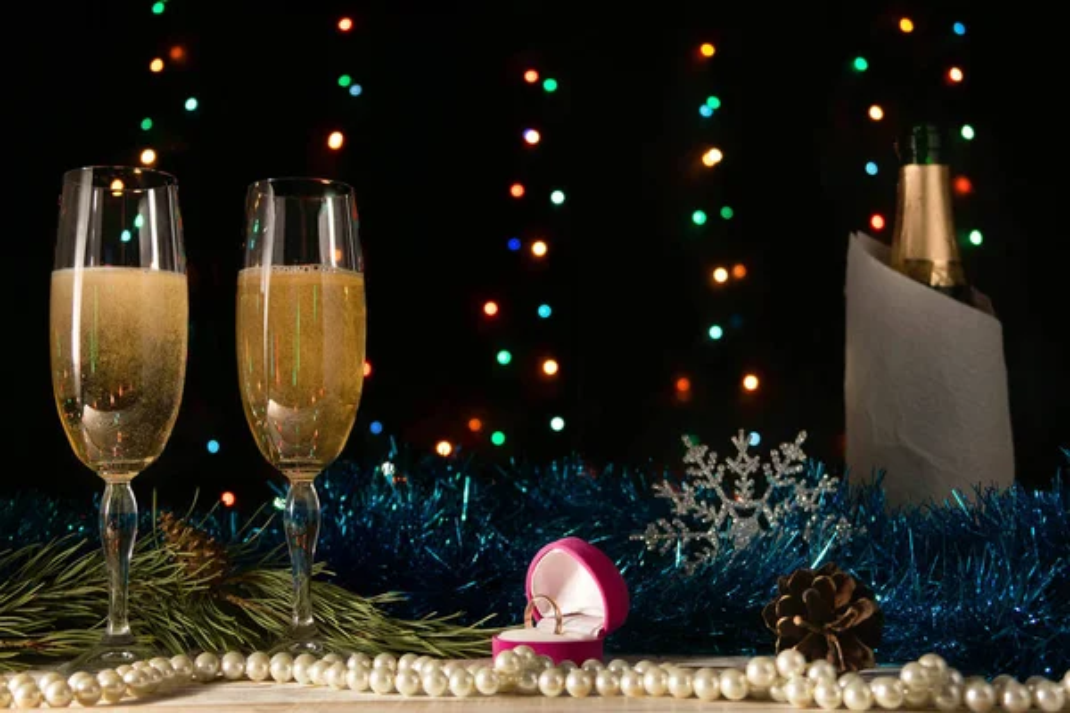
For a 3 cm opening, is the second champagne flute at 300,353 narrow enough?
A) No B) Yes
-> A)
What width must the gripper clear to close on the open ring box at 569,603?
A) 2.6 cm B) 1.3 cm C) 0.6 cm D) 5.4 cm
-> D)
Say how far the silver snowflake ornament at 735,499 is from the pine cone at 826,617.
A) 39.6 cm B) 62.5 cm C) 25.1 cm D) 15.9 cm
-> C)
